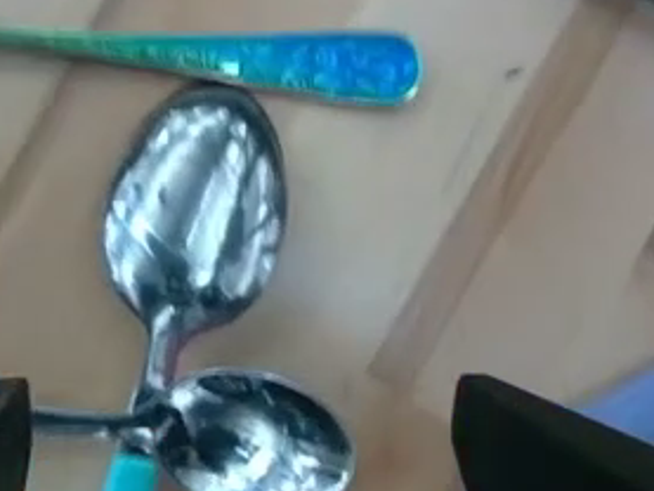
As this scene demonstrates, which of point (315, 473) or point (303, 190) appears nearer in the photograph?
point (315, 473)

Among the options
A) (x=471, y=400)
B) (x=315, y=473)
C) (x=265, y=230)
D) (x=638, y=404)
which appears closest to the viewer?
(x=471, y=400)

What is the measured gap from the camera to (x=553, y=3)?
0.653 ft

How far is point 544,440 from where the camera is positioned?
0.089m

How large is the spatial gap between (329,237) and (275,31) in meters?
0.049

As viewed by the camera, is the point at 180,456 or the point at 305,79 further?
the point at 305,79

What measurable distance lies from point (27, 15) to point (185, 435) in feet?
0.327

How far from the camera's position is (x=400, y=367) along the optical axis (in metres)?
0.184

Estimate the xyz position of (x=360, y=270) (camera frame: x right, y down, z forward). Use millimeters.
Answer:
(7, 6, 183)

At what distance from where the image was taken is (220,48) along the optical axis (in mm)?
174

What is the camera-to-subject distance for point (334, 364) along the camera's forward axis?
180 mm

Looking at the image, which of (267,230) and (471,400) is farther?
(267,230)

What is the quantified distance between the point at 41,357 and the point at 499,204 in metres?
0.113

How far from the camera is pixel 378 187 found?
0.607ft

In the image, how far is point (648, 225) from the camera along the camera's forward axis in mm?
203

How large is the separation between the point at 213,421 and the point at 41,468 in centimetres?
4.4

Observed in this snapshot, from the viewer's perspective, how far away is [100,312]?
166mm

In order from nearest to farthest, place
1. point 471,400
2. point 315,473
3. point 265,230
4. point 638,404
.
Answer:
point 471,400
point 315,473
point 265,230
point 638,404

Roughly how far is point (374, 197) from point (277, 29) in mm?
45

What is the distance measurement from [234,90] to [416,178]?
47 mm

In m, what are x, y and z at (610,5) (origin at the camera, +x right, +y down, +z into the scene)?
(0.066, -0.058, 0.203)

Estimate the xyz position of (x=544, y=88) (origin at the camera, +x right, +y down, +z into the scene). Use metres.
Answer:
(0.050, -0.037, 0.197)

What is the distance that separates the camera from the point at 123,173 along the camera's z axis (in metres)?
0.164
